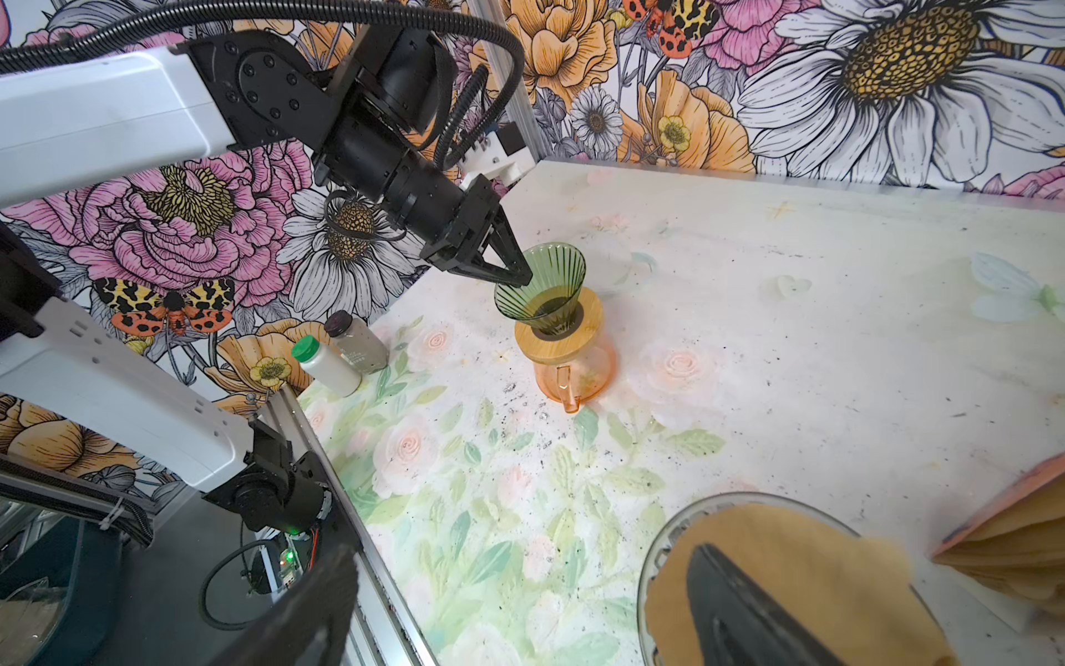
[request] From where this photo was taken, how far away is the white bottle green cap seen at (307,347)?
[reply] 56.9cm
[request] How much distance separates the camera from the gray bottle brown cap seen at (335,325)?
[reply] 57.5cm
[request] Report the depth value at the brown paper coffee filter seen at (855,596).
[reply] 15.2cm
